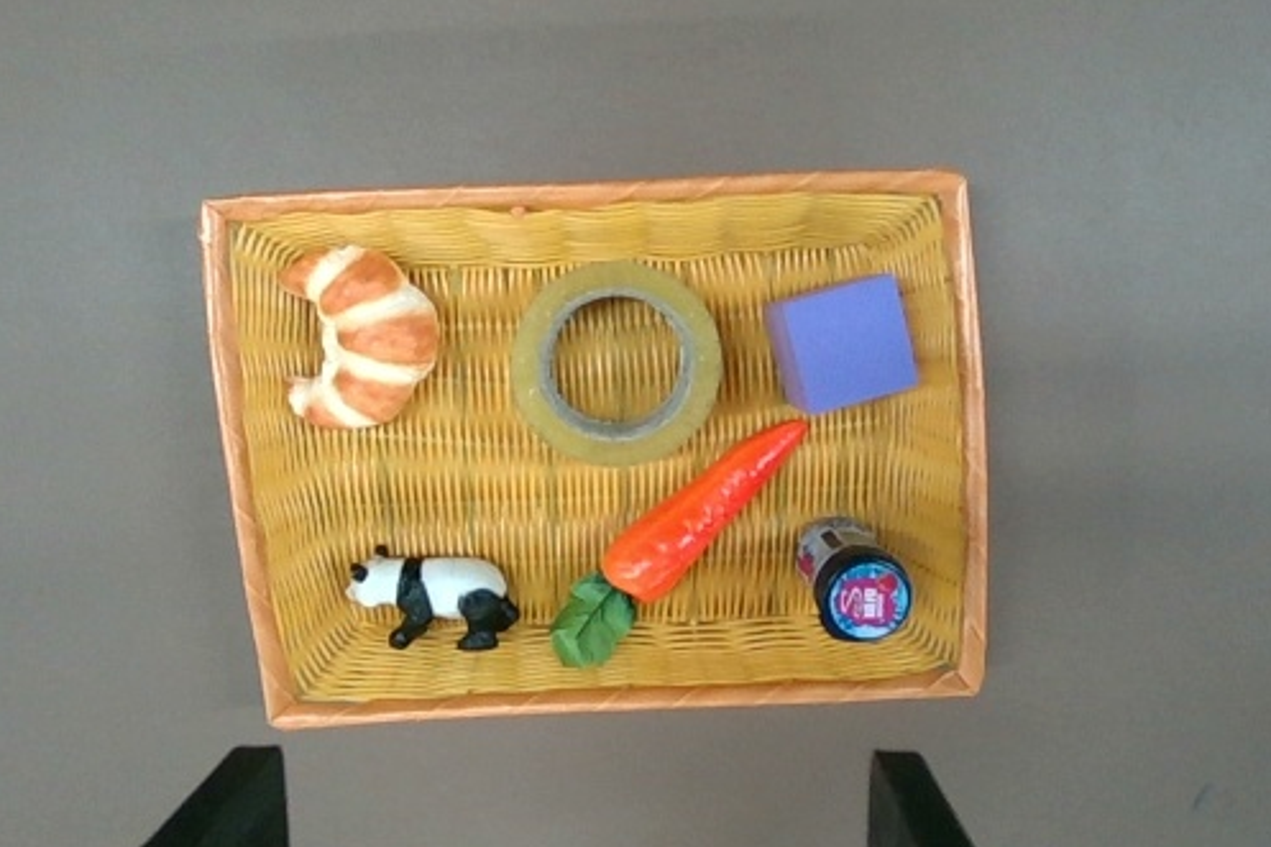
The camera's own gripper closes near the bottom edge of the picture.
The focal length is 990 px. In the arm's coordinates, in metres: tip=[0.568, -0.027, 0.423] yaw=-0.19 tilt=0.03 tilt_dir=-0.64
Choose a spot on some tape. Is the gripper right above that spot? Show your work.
Tape: pixel (612, 443)
Going straight down, the gripper lands at: (607, 471)
Gap right in the image ~ 0.004 m
Gap up in the image ~ 0.021 m
Image right, in the arm's axes = (cos(yaw), sin(yaw)) = (cos(-0.19), sin(-0.19)) = (0.982, -0.189)
Image up, in the arm's axes = (-sin(yaw), cos(yaw)) = (0.189, 0.982)
Move = gap right * image right + gap up * image up = 0.004 * (0.982, -0.189) + 0.021 * (0.189, 0.982) = (0.008, 0.020) m
Goal = tip + move = (0.568, -0.027) + (0.008, 0.020) = (0.576, -0.007) m
Distance to move = sqrt(0.008**2 + 0.020**2) = 0.022 m
Lined up (within 0.02 m)? 0.022 >= 0.02, so no
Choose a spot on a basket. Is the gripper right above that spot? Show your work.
Basket: pixel (446, 482)
Going straight down, the gripper lands at: (607, 471)
Gap right in the image ~ -0.094 m
Gap up in the image ~ -0.005 m
Image right, in the arm's axes = (cos(yaw), sin(yaw)) = (cos(-0.19), sin(-0.19)) = (0.982, -0.189)
Image up, in the arm's axes = (-sin(yaw), cos(yaw)) = (0.189, 0.982)
Move = gap right * image right + gap up * image up = -0.094 * (0.982, -0.189) + (-0.005) * (0.189, 0.982) = (-0.093, 0.013) m
Goal = tip + move = (0.568, -0.027) + (-0.093, 0.013) = (0.475, -0.014) m
Distance to move = sqrt((-0.093)**2 + 0.013**2) = 0.094 m
Lined up (within 0.02 m)? 0.094 >= 0.02, so no
